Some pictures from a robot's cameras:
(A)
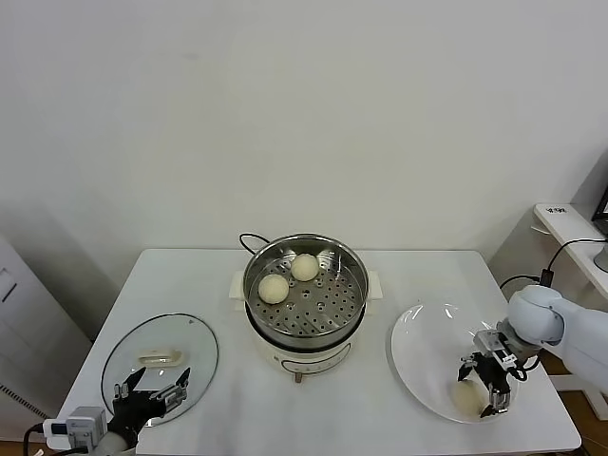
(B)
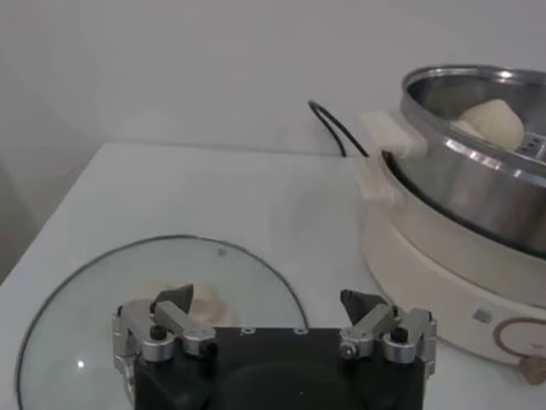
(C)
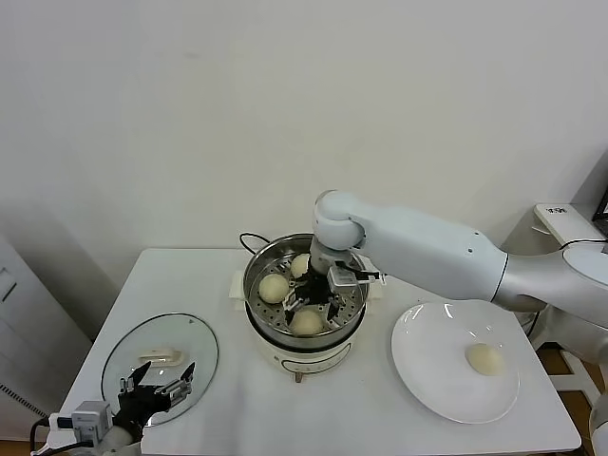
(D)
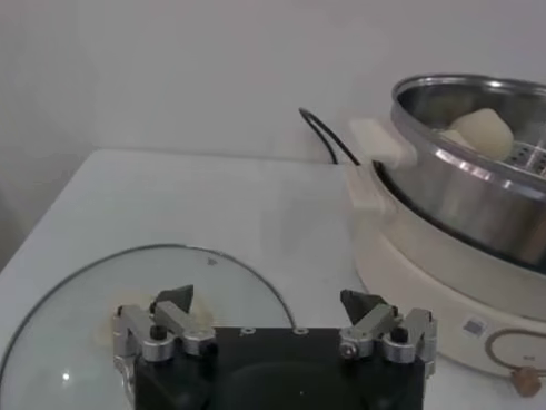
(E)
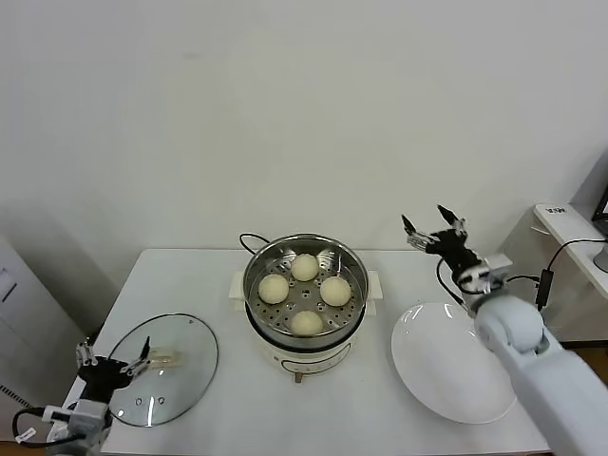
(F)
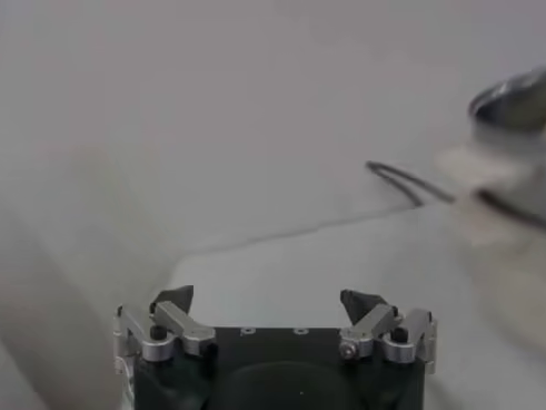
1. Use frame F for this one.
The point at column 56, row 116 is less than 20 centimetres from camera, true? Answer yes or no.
no
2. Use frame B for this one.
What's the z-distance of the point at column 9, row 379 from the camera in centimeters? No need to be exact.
31
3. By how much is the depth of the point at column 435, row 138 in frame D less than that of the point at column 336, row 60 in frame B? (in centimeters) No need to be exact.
28
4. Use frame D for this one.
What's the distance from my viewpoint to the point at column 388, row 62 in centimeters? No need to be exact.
61
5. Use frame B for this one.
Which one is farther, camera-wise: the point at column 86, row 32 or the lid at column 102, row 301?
point at column 86, row 32
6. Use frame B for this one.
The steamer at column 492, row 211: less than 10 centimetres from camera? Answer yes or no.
no
